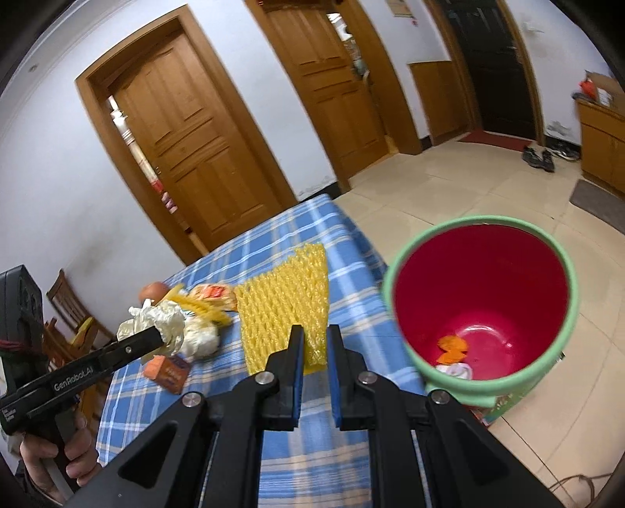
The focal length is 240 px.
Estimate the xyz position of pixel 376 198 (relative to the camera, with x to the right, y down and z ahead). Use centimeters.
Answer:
(44.9, -51.8, 160.4)

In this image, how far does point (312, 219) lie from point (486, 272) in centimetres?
32.2

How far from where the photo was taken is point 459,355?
1.201 feet

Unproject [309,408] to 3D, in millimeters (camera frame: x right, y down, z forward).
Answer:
(-4, 118, 183)

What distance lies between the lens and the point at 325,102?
1688mm

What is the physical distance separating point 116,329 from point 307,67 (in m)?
2.818

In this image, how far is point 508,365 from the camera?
11.92 inches

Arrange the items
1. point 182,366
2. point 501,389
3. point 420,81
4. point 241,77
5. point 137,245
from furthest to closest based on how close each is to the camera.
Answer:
point 420,81 > point 137,245 > point 241,77 > point 182,366 > point 501,389

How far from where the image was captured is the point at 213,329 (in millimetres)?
279

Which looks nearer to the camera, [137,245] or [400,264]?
[400,264]

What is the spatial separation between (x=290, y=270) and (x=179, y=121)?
195.7cm

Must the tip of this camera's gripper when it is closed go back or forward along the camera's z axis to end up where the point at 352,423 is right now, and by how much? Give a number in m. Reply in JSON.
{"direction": "back", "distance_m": 0.066}

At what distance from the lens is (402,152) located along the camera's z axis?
6.929ft

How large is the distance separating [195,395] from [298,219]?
41.8 cm

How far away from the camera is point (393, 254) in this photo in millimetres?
1125

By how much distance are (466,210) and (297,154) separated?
1.196 meters

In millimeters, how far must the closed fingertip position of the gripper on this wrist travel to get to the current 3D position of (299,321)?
13

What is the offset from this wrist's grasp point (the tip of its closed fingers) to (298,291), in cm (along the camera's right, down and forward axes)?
(-1.0, -2.4, 1.5)

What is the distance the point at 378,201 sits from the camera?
5.130 ft

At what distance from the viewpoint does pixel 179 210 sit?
1786 mm

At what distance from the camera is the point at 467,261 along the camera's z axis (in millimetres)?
325

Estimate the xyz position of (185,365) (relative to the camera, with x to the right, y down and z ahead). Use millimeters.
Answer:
(-171, 126, 271)

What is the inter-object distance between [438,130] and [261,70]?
1787 millimetres

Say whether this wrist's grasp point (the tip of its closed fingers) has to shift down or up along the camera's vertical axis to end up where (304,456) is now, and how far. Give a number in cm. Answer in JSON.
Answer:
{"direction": "down", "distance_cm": 11.1}

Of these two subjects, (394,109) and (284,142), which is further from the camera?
(394,109)

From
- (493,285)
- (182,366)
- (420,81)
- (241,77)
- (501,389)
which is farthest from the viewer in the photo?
(420,81)

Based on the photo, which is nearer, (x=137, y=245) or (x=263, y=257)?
(x=263, y=257)
